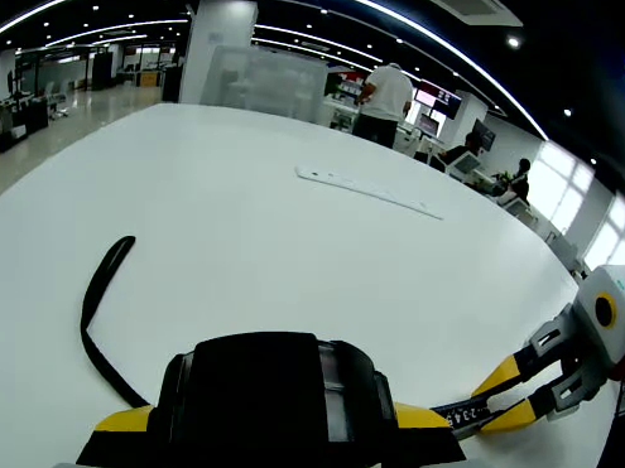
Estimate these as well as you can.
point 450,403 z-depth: 6 inches
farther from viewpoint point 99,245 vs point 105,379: point 99,245
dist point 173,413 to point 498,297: 15 inches
